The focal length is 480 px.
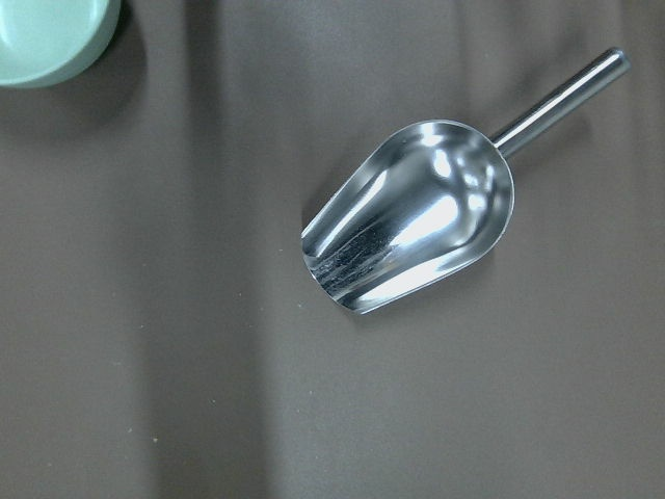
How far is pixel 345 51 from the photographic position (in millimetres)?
348

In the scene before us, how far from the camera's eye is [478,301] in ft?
1.150

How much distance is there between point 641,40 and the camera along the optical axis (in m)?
0.350

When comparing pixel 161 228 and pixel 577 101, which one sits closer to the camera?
pixel 577 101

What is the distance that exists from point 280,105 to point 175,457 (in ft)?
0.878

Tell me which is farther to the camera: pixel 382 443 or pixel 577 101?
pixel 382 443

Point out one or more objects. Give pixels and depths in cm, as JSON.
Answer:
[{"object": "metal scoop", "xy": [417, 217], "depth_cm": 32.7}]

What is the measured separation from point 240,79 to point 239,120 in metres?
0.029

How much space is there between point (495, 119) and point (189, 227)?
0.236 meters

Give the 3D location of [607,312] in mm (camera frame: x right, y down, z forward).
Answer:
(200, 47, 351)

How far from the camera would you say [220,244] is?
34.9 cm

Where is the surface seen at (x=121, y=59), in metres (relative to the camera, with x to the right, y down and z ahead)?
(-0.154, -0.136, 0.347)

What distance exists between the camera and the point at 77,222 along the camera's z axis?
0.348m

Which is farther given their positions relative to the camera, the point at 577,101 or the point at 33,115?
the point at 33,115

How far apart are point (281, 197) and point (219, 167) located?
1.93 inches

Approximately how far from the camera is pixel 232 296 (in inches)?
13.75

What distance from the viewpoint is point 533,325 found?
351 millimetres

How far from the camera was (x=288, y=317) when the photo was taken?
0.350 m
